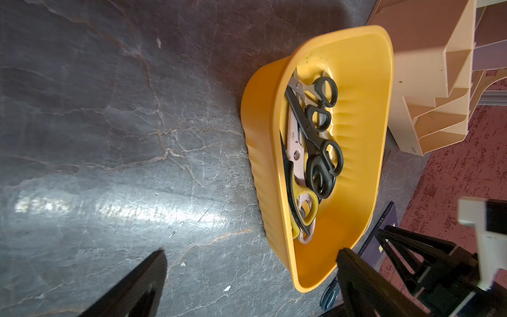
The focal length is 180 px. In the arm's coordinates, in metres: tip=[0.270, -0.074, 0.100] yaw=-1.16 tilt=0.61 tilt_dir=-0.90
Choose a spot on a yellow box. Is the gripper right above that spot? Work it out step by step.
Yellow box: pixel (352, 53)
Going straight down, the gripper lands at: (197, 188)
Gap right in the picture ≈ 0.157 m
Gap up in the picture ≈ 0.115 m
Picture right, in the arm's axes = (cos(yaw), sin(yaw)) = (cos(-1.16), sin(-1.16)) = (0.399, -0.917)
Picture up, in the arm's axes = (-sin(yaw), cos(yaw)) = (0.917, 0.399)
Move = gap right × picture right + gap up × picture up = 0.157 × (0.399, -0.917) + 0.115 × (0.917, 0.399) = (0.168, -0.098) m
New position = tip + move = (0.270, -0.074) + (0.168, -0.098) = (0.438, -0.172) m
Distance to move = √(0.168² + (-0.098)²) = 0.194 m
Lined up (within 0.02 m)? 0.194 ≥ 0.02, so no
